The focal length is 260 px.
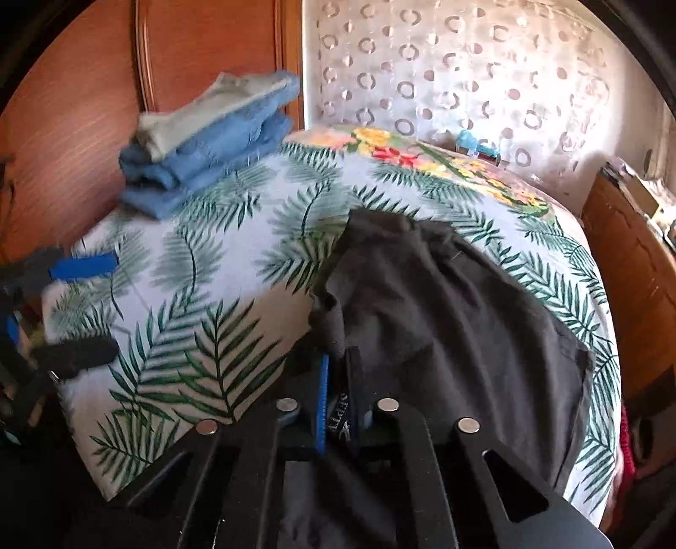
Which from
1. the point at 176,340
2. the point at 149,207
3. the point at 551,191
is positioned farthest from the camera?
the point at 551,191

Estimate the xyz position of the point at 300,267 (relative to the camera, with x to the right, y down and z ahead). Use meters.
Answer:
(-0.029, -0.020, 0.218)

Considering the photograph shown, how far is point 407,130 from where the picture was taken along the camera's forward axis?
1715 mm

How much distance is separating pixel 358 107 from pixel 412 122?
0.452 m

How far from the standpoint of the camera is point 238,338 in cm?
17.4

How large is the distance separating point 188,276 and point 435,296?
0.201 m

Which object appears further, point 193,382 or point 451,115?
point 451,115

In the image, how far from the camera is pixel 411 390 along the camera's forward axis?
130 mm

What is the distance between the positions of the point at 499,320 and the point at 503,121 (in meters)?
1.967

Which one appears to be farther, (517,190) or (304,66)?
(304,66)

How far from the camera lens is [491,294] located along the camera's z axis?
0.182 metres

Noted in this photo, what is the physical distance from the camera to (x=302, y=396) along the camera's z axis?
8.5 cm

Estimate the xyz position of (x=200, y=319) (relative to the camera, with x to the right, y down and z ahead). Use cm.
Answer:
(-10.1, 2.1, 18.3)

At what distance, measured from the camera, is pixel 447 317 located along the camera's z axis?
161 mm

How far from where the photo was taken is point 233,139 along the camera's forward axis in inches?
10.26

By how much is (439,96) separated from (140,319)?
81.74 inches

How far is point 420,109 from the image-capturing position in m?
1.556

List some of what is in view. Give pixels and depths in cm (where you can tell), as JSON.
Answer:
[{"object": "pants", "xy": [444, 304], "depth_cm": 16.7}, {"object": "wooden panel", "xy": [76, 127]}]
